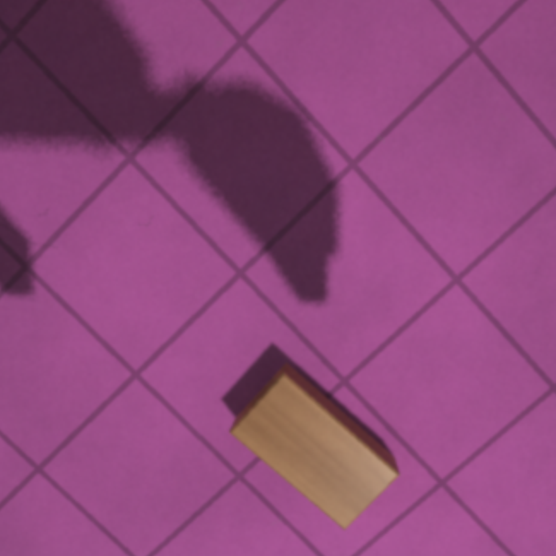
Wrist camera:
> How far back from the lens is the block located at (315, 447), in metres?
0.210 m
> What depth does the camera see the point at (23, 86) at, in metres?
0.223 m
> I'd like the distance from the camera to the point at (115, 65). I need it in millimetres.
221 mm
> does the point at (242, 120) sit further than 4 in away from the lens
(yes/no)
yes
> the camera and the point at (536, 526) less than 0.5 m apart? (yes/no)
yes
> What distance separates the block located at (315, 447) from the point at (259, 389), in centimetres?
3.1 cm
